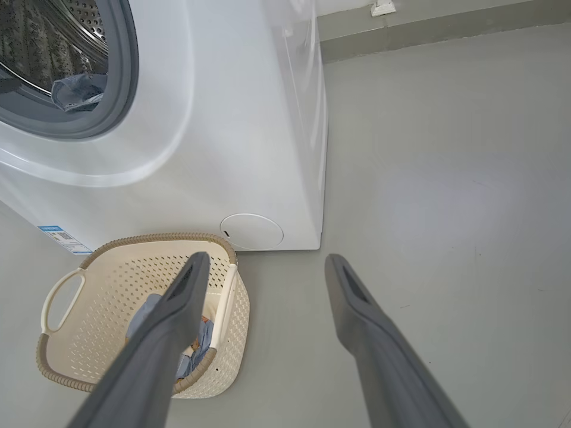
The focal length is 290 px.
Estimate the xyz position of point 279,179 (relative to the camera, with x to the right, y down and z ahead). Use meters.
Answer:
(-0.008, -0.045, 0.383)

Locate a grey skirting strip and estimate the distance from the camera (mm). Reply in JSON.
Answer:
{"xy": [471, 24], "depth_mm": 853}

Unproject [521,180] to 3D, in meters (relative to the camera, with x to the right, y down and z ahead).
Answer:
(0.406, -0.058, 0.531)

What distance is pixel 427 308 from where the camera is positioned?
0.43 meters

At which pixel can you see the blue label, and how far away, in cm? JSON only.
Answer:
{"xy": [61, 238], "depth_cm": 58.4}

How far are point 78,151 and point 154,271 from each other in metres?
0.23

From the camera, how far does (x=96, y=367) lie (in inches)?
16.67

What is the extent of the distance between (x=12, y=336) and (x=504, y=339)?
2.923ft

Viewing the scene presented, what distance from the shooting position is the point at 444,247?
484 mm

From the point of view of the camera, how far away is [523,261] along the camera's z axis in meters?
0.44

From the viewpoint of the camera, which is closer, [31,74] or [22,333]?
[31,74]

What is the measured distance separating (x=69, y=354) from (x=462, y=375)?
530 millimetres

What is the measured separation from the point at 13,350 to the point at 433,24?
1.33 m

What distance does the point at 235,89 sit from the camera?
11.35 inches

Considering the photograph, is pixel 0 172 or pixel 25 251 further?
pixel 25 251

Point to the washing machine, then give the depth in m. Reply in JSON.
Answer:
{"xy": [210, 119], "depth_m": 0.319}

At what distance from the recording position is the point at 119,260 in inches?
18.86

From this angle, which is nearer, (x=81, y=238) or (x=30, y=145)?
(x=30, y=145)

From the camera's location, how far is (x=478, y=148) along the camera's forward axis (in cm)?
60.0

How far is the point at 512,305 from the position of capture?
1.346ft
